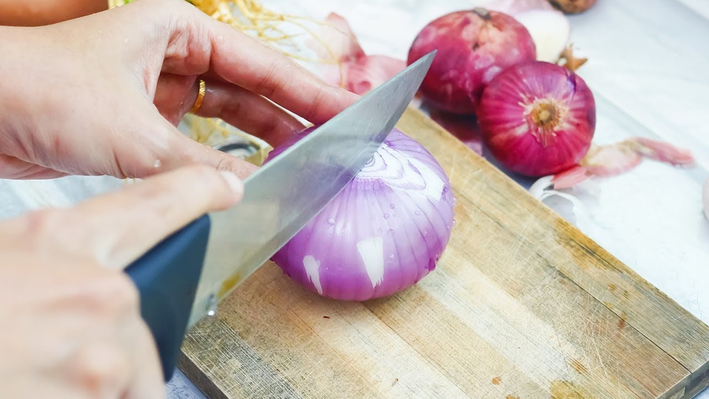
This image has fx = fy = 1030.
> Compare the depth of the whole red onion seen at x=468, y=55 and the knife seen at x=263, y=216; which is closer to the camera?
the knife
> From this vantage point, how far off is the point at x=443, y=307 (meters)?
about 0.562 meters
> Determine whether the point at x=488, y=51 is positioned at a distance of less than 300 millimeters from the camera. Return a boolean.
false
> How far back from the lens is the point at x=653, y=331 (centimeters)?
about 55.8 centimeters
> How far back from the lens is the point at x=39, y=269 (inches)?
about 14.1 inches
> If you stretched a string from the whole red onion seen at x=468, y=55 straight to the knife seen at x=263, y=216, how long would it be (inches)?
about 9.2 inches
